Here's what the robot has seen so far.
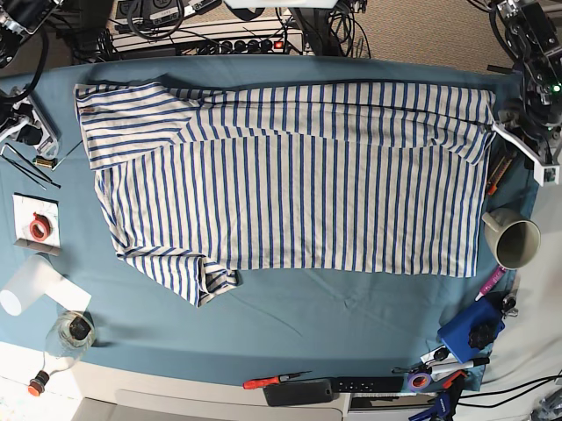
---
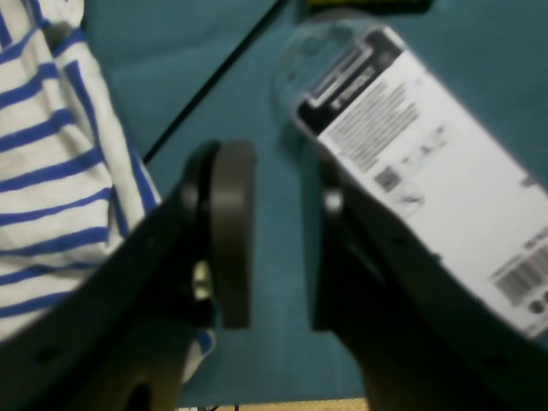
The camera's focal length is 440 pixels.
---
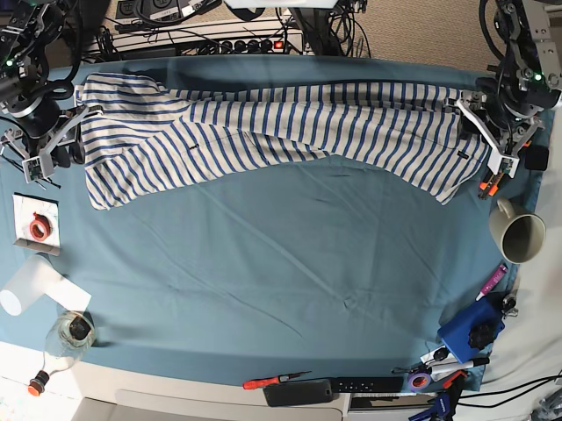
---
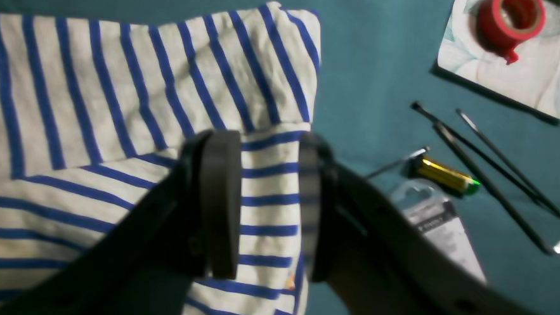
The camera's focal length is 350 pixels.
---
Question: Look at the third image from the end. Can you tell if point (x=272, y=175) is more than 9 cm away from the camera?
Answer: Yes

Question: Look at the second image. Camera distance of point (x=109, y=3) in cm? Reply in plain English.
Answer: Approximately 19.1 cm.

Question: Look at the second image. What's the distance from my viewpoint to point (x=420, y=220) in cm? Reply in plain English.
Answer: I'd say 16.7 cm.

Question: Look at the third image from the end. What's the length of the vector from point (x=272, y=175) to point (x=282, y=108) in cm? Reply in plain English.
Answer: That's roughly 2.9 cm.

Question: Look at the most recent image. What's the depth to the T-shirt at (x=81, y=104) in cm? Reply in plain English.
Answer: The depth is 20.8 cm.

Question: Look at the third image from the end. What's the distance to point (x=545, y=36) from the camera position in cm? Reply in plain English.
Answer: Roughly 16.2 cm from the viewpoint.

